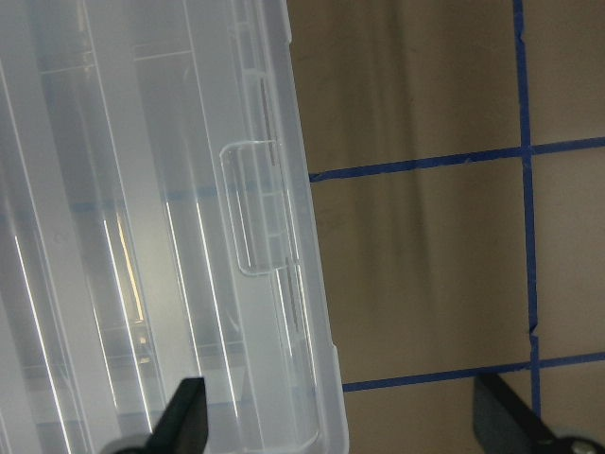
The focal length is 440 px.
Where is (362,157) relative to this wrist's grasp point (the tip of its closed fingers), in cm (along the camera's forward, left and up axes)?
(29.6, -4.6, 12.9)

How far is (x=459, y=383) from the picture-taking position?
495mm

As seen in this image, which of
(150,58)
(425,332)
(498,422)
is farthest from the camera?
(425,332)

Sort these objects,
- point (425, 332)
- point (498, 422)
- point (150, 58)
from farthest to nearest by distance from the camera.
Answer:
point (425, 332), point (150, 58), point (498, 422)

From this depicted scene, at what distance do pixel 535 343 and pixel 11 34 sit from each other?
633 mm

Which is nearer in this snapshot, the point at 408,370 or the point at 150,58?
the point at 150,58

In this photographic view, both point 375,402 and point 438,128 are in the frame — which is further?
point 375,402

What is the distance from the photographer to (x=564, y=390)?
0.497 m

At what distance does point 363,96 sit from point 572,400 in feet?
1.369

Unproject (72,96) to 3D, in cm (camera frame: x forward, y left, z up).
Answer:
(43.6, 23.6, 12.8)

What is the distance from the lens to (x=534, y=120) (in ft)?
1.480

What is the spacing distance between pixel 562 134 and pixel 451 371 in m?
0.282

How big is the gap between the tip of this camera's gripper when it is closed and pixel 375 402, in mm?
372

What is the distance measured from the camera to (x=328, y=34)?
1.434ft

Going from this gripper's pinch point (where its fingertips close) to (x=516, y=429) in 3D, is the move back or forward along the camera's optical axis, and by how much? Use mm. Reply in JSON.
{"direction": "back", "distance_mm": 44}

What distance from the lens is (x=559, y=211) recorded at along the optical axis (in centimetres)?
46.5

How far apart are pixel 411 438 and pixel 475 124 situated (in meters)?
0.359

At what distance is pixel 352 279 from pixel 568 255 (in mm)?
236

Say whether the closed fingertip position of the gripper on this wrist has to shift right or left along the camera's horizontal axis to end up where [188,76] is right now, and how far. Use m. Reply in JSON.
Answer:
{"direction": "left", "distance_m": 0.131}

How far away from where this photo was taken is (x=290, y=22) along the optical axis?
43.4 centimetres

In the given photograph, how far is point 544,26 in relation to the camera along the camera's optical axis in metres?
0.437

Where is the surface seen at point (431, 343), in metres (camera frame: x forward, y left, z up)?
(0.487, -0.137, -0.134)

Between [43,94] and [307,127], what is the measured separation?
0.266 m

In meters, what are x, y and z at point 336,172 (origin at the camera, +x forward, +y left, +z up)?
(0.458, -0.029, 0.054)

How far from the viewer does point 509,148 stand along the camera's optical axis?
0.455 metres

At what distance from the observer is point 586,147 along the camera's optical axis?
17.92 inches

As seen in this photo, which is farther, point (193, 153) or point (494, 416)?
point (193, 153)
